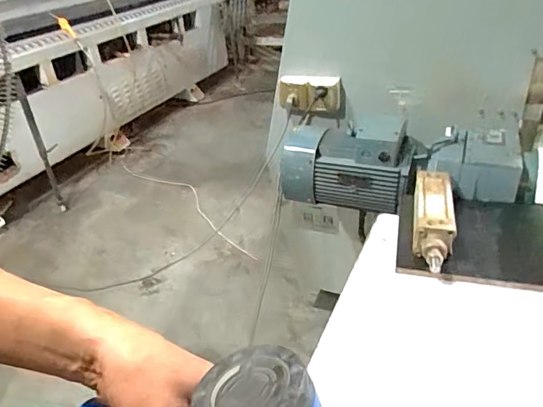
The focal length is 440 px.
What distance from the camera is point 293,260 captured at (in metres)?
2.515

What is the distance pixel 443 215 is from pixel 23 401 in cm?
159.9

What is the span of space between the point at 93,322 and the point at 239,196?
8.245 feet

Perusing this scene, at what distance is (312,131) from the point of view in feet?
3.762

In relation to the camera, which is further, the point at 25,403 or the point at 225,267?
the point at 225,267

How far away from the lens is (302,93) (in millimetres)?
1271

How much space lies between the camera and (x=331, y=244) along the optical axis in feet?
7.916

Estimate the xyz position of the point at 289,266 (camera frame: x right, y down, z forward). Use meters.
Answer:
(0.104, 0.358, 2.523)

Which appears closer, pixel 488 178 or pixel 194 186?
pixel 488 178

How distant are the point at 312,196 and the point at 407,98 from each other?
0.397 metres

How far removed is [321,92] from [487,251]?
25.24 inches

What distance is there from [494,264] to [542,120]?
0.546m

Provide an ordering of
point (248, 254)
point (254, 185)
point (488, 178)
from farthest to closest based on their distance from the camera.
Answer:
point (254, 185), point (248, 254), point (488, 178)

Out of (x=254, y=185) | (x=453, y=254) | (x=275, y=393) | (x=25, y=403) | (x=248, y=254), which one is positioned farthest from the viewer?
(x=254, y=185)

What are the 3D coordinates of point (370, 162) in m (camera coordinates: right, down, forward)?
(0.236, -0.097, 1.061)

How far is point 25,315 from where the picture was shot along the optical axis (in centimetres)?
31.0

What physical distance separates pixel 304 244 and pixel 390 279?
1.672 m

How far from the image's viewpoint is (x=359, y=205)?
3.743 ft

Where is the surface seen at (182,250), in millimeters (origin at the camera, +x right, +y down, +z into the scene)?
(-485, 256, 2368)

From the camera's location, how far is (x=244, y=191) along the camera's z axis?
2834mm

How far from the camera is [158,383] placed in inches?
10.65

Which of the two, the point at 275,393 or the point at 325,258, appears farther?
the point at 325,258

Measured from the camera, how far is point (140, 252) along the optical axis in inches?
96.72
